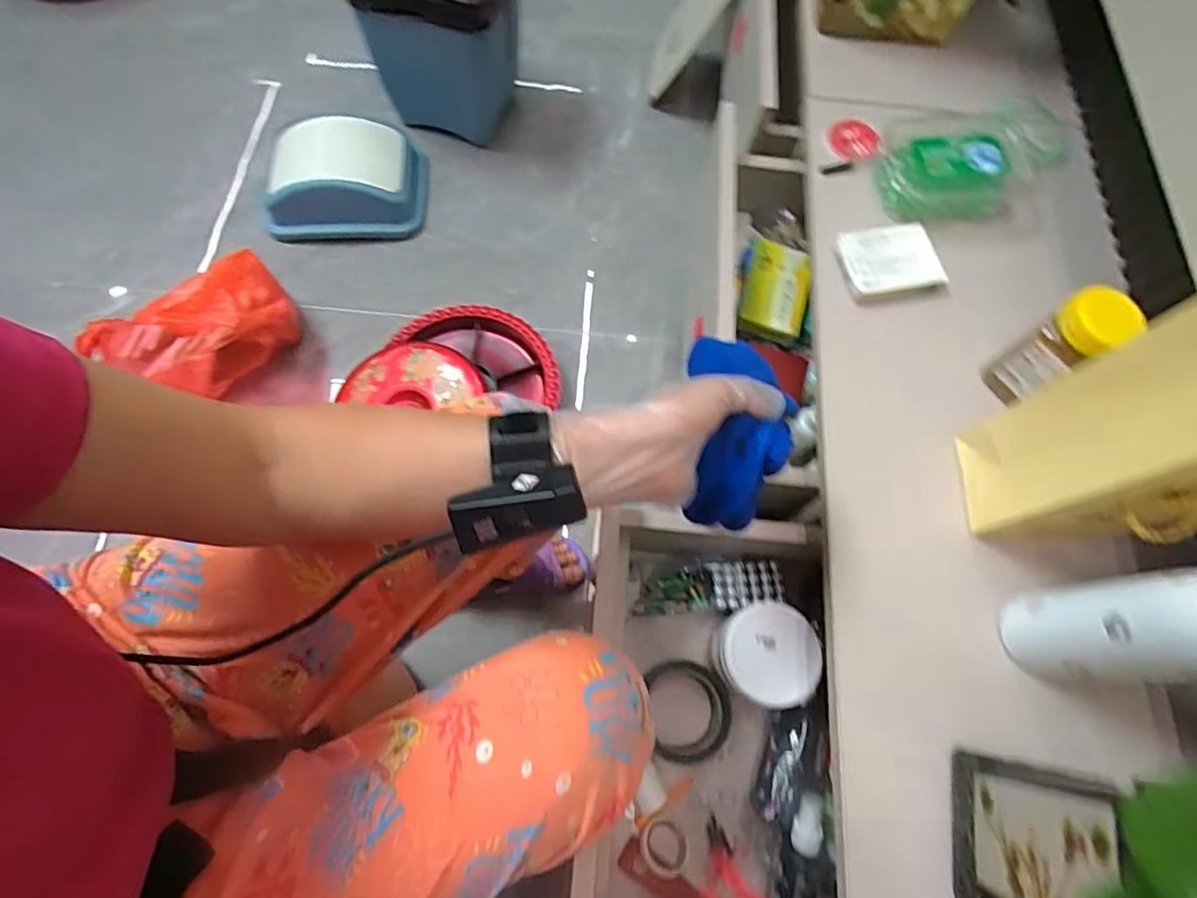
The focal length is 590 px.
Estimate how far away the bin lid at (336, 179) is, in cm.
101.1
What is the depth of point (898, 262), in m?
0.621
